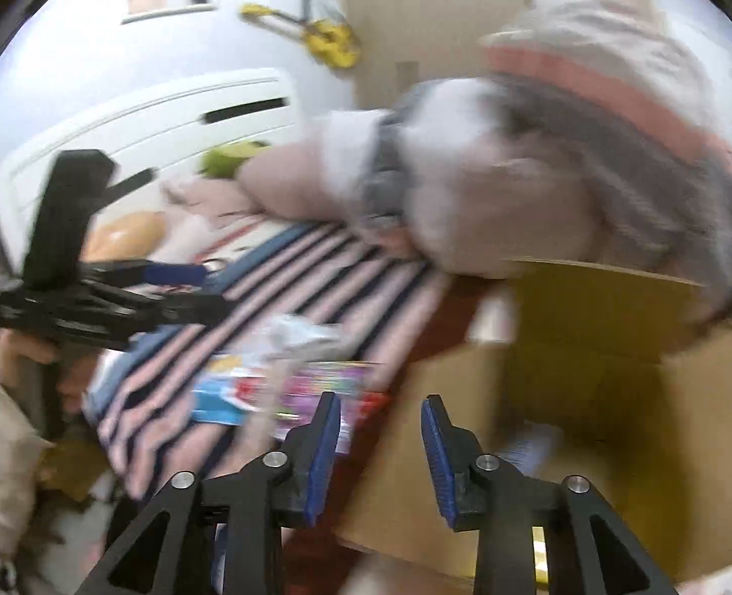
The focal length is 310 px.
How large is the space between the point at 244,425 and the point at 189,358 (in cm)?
19.8

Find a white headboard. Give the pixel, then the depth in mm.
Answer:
(153, 127), 804 mm

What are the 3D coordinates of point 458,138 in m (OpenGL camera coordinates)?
(0.116, 0.207, -0.349)

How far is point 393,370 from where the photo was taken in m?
0.334

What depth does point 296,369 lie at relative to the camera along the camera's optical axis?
31.6cm

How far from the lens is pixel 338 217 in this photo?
28.06 inches

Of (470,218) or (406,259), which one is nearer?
(470,218)

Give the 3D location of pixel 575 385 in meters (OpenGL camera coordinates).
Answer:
(0.149, -0.060, -0.178)

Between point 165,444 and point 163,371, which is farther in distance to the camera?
point 163,371

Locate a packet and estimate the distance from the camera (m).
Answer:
[530,449], 0.202 m

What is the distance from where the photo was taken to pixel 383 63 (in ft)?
5.511

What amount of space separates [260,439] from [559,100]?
1.587 ft

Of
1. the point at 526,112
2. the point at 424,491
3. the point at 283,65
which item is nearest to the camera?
the point at 424,491

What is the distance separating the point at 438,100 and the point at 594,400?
1.475ft

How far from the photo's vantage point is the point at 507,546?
0.134 ft

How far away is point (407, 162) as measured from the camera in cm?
45.3

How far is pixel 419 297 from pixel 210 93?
1247mm

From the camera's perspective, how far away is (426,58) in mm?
1534

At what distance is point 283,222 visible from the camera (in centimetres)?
83.1

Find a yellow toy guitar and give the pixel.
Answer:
(324,31)
